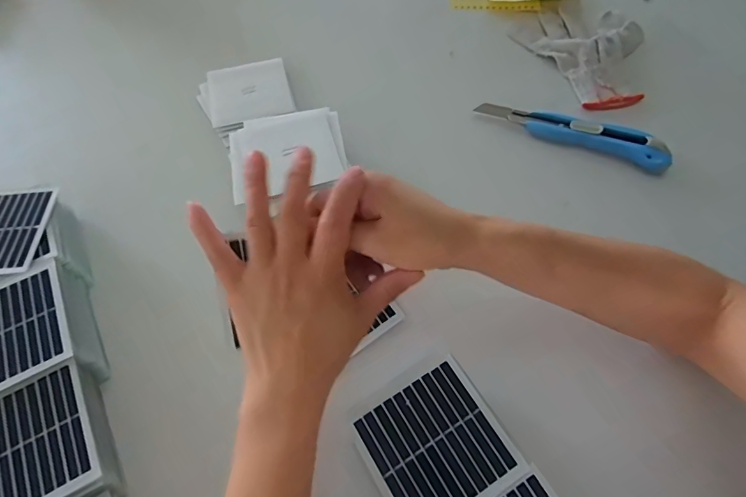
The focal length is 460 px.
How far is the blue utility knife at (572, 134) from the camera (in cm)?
48.4
